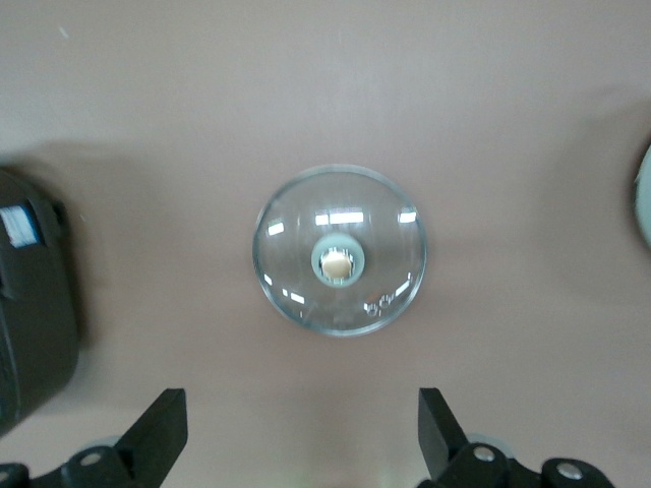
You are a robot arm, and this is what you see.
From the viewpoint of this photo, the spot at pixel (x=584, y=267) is 52.5 cm away.
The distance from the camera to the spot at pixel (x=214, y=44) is 49.7 cm.
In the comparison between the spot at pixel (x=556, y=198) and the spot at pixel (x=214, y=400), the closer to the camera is the spot at pixel (x=556, y=198).
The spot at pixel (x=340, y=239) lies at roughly 53.5 cm from the camera.
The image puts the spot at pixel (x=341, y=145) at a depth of 51.4 cm.
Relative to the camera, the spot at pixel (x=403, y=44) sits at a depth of 48.1 cm.
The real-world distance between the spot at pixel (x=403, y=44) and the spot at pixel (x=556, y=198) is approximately 27.8 cm.
